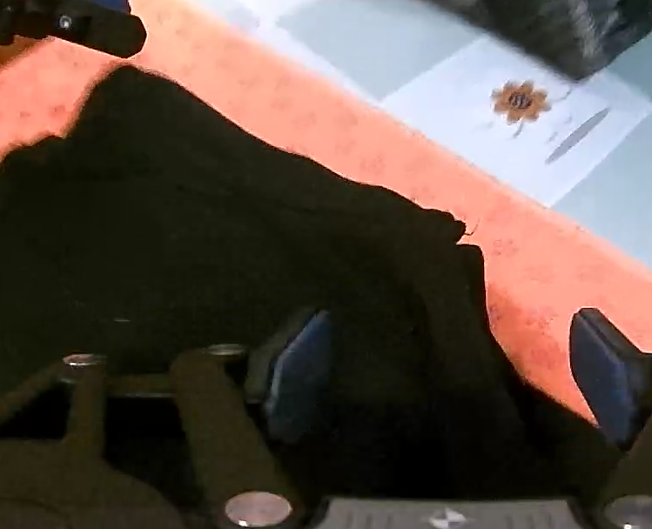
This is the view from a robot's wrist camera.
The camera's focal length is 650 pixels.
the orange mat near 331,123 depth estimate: 31.0 cm
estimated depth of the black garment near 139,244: 24.3 cm
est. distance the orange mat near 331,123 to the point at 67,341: 16.9 cm
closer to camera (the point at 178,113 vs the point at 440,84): The point at 178,113
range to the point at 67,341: 20.1 cm
